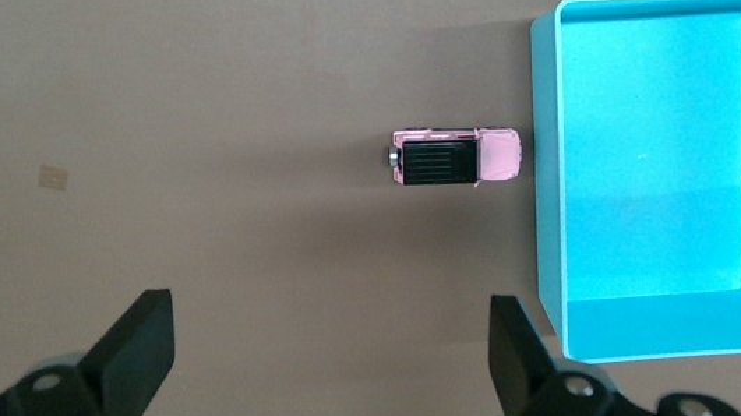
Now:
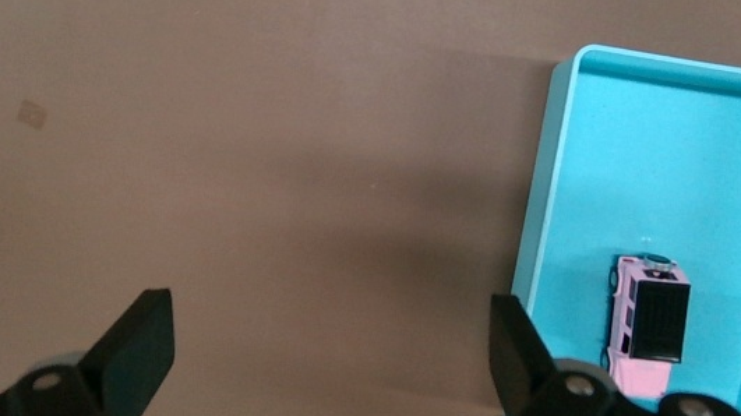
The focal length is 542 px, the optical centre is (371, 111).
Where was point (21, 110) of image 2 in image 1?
[41, 176]
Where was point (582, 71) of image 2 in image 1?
[561, 24]
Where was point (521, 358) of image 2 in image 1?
on the gripper
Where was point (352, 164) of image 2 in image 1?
[370, 152]
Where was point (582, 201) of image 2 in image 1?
[581, 137]
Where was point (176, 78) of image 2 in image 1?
[186, 111]
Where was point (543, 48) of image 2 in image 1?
[518, 8]
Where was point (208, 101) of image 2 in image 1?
[222, 125]
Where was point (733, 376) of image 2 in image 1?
[737, 256]
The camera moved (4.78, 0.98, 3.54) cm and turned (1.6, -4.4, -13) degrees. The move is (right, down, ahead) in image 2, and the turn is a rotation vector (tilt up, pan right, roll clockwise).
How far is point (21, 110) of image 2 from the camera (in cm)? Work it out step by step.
Match in image 1: (41, 176)
Lens distortion: small
Corrected for the turn = (41, 176) rotated by (-1.6, 4.4, 13) degrees = (87, 120)
Shift in x = 87 - 21 = 66 px
Pixels from centre = 87 - 371 = -284 px
Depth = (focal length * move right - pixels from centre * move ahead) / shift = (542 * 4.78 - (-284) * 3.54) / 66 = (2590.76 - (-1005.36)) / 66 = 3596.12 / 66 = 54.5 cm
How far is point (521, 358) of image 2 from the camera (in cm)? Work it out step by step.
Match in image 1: it moves with the camera, so can't triangulate
Depth by eye: about 11.6 cm
